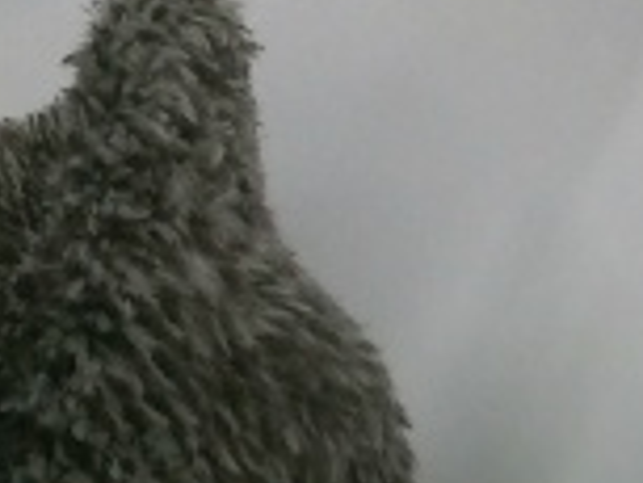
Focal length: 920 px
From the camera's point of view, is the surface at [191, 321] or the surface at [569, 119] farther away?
The surface at [569, 119].

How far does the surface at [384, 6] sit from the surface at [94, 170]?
About 11.8 centimetres.

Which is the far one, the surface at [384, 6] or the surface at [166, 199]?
The surface at [384, 6].

